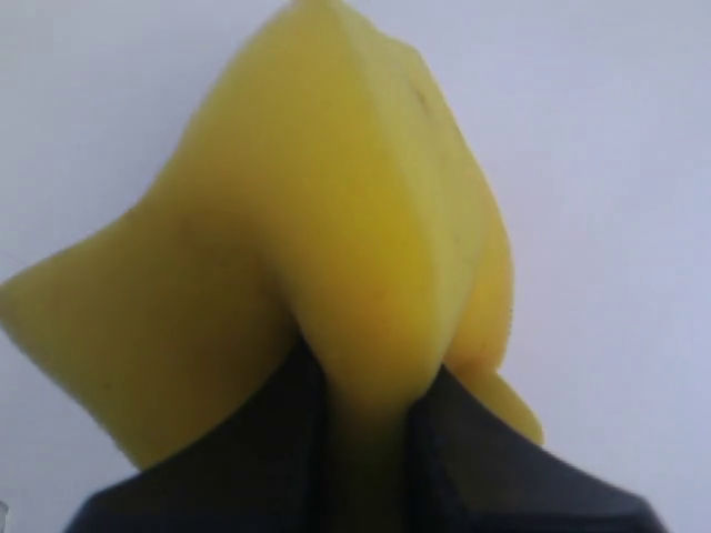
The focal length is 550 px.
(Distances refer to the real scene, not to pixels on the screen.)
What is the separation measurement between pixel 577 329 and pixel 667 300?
0.030m

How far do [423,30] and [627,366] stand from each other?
0.141 metres

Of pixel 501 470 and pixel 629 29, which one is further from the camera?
pixel 629 29

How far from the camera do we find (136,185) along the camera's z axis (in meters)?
0.246

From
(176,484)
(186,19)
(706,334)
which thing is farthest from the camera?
(186,19)

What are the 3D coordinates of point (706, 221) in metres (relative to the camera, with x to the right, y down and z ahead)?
(0.114, -0.007, 0.180)

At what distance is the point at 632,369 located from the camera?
0.188 m

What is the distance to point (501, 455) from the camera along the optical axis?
0.234ft

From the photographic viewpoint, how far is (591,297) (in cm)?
19.1

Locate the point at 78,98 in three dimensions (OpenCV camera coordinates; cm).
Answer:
(-12.6, -6.7, 25.3)

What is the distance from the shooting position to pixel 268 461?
0.223 feet

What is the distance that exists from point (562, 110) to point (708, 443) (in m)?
0.121

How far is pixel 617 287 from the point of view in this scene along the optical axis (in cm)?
18.9

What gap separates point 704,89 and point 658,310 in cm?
7.4

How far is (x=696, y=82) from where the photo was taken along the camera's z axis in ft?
0.590

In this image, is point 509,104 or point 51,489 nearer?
point 509,104

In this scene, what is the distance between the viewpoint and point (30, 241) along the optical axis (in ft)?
0.865

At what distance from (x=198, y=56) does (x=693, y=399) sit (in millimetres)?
227

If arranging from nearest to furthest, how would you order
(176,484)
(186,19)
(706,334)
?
(176,484) < (706,334) < (186,19)

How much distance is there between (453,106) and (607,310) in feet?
0.298

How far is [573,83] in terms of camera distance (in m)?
0.192

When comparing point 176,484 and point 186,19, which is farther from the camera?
point 186,19

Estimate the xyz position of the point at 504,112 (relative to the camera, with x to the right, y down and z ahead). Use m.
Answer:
(0.055, -0.047, 0.199)
